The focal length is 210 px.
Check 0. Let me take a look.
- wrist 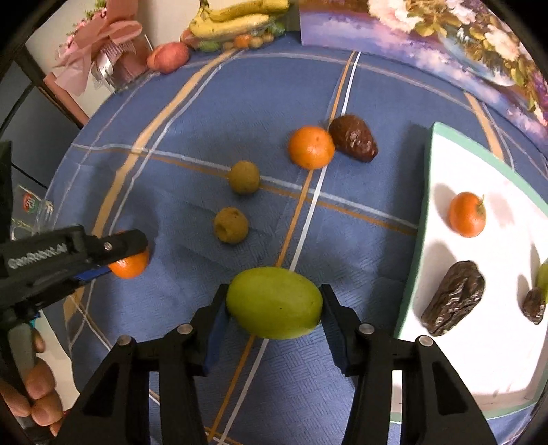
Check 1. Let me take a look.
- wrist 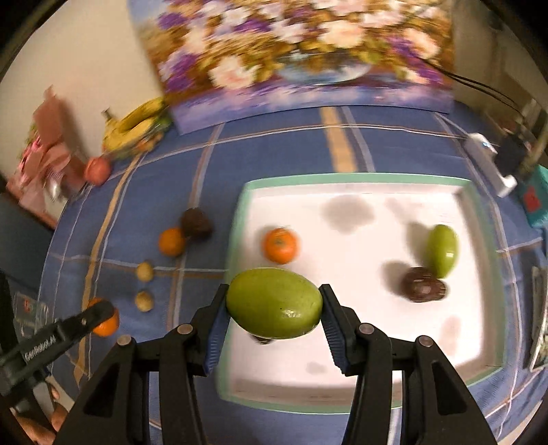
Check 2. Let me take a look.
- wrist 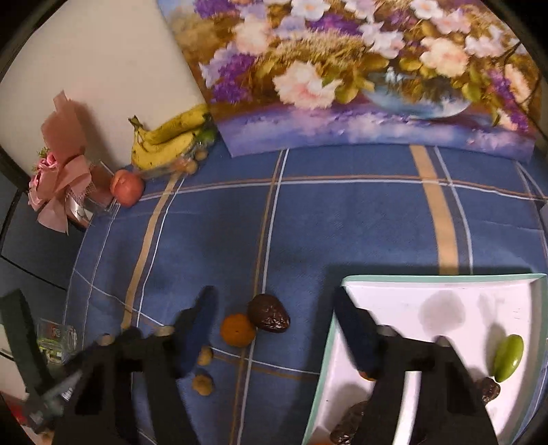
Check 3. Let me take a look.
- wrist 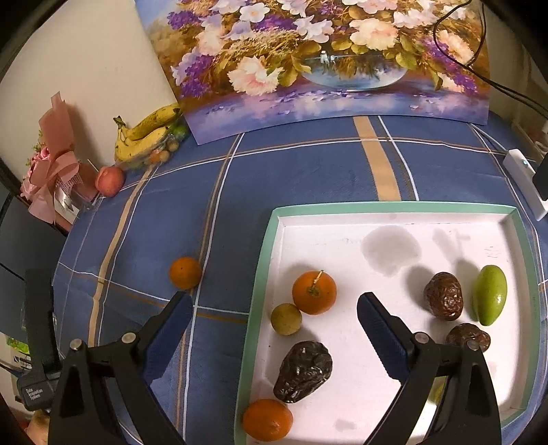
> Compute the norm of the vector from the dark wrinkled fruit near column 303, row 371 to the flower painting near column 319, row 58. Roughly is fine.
roughly 37 cm
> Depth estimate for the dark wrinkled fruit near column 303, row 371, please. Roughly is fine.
roughly 12 cm
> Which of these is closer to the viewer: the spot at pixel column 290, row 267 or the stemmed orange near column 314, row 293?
the stemmed orange near column 314, row 293
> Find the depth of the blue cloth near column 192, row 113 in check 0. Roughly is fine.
roughly 22 cm
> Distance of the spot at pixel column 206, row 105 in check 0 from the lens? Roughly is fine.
roughly 22 cm
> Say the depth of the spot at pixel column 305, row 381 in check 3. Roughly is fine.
roughly 12 cm
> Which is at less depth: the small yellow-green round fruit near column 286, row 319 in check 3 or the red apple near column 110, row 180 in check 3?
the small yellow-green round fruit
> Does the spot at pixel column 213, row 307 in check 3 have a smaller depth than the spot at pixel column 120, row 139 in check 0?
yes
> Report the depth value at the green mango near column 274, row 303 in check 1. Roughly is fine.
roughly 9 cm
